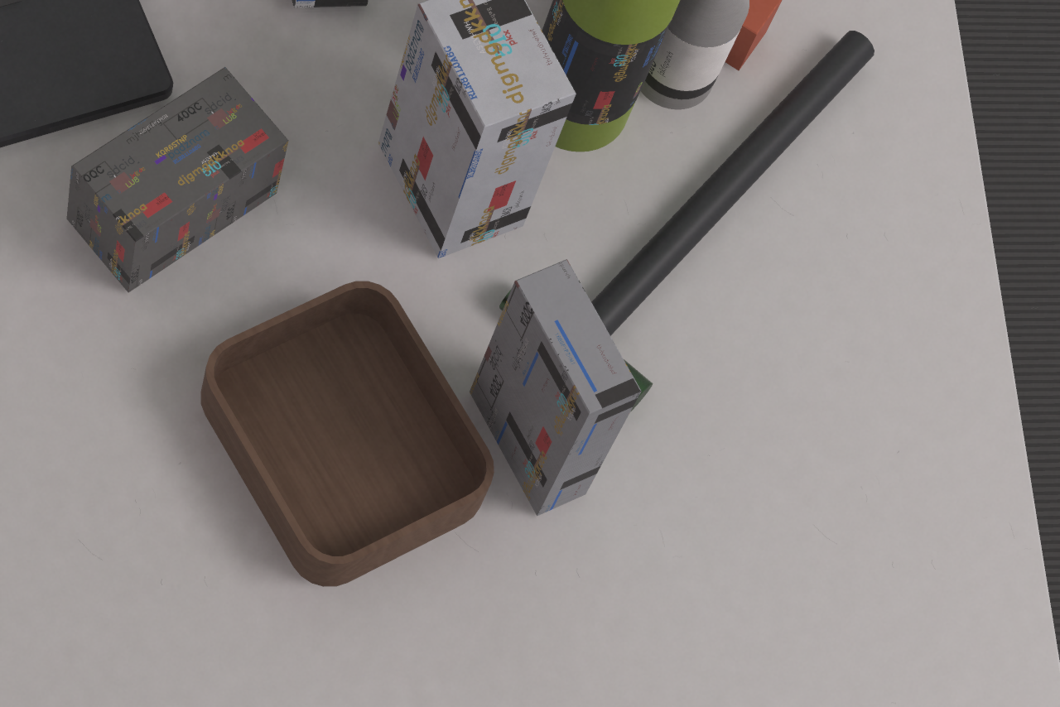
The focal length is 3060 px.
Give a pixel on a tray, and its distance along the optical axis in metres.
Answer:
(345, 433), 1.968 metres

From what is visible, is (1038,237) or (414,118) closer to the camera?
(414,118)

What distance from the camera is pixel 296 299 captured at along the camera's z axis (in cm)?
200.3

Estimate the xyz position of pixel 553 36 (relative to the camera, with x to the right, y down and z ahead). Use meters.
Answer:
(0.015, -0.206, 1.987)

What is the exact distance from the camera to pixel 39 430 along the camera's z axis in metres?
1.94

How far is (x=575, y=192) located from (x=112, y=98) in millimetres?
317

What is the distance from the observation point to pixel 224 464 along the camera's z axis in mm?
1948

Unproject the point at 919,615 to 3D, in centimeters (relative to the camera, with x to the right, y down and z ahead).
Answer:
(25.4, 17.1, 199.1)

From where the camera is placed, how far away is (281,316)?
1948 millimetres

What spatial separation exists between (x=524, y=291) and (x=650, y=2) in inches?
8.33

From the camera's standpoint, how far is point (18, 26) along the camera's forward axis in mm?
2033

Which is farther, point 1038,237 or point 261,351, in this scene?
point 1038,237

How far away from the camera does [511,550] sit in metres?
1.96

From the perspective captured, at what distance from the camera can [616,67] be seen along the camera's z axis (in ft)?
6.48

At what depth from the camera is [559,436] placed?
1875 millimetres

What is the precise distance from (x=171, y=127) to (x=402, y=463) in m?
0.26

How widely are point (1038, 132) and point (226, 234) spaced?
4.519ft

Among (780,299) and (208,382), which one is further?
(780,299)
